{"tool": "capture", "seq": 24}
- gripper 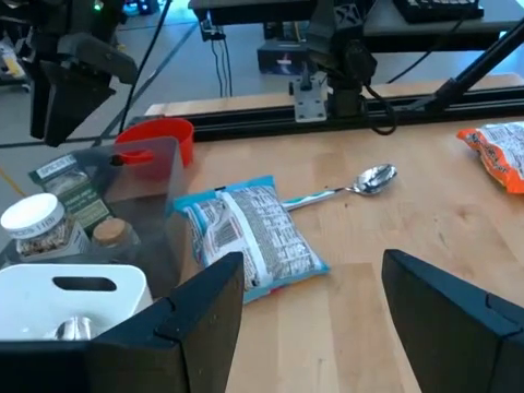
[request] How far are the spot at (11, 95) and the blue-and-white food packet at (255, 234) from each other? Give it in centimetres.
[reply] About 430 cm
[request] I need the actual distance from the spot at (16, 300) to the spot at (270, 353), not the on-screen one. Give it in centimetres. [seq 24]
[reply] About 22 cm
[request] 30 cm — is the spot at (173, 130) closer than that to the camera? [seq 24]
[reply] No
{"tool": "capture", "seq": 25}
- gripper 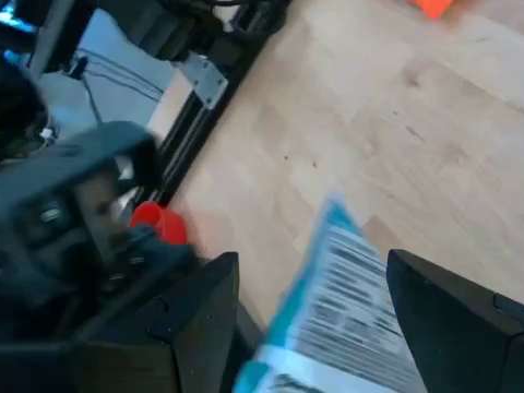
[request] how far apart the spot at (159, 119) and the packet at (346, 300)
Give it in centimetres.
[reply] About 58 cm
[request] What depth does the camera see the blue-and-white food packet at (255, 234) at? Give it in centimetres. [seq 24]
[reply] About 35 cm
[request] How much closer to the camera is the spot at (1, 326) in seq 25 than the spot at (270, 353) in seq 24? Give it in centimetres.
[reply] 15 cm
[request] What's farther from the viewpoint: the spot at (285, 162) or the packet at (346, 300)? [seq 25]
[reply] The spot at (285, 162)
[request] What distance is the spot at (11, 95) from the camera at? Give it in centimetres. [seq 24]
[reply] About 367 cm
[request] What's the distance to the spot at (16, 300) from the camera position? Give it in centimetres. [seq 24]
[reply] About 30 cm
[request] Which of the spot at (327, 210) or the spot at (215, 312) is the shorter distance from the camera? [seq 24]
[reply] The spot at (215, 312)
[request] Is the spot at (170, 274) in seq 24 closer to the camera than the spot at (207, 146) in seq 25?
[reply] Yes
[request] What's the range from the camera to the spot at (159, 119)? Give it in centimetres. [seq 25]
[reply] About 64 cm
